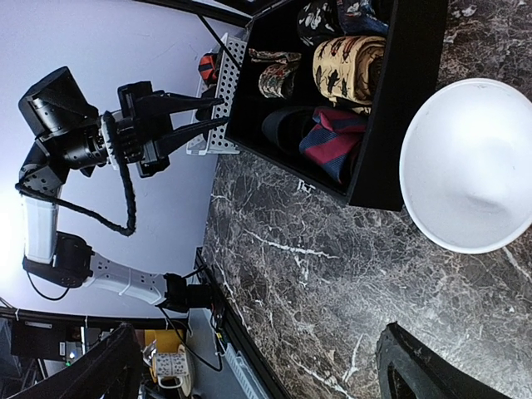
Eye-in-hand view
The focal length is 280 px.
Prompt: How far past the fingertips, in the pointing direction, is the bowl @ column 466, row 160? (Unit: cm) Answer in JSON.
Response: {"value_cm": 11.5}

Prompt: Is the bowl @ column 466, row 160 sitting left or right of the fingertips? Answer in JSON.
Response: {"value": "right"}

